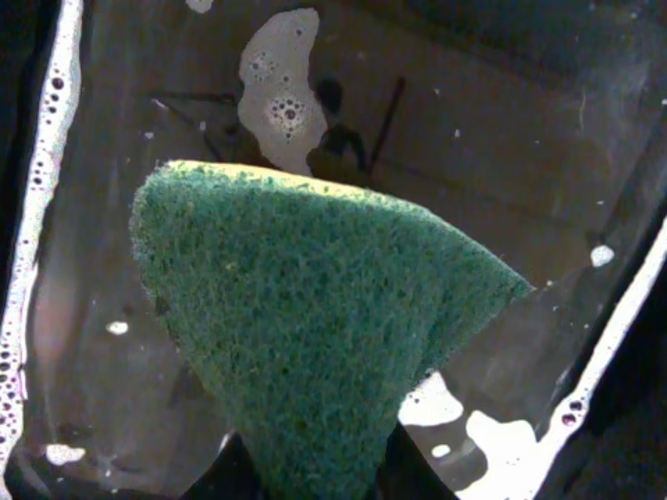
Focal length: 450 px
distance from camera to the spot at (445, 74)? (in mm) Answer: Close to 120 mm.
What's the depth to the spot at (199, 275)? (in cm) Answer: The spot at (199, 275) sits about 6.8 cm away.
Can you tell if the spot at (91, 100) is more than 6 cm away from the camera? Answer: Yes.
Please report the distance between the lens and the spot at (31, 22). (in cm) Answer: 9.5 cm from the camera.
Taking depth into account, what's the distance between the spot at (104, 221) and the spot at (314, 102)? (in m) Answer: About 0.064 m, straight-line.
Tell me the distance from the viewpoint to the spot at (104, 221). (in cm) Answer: It's 11.8 cm away.
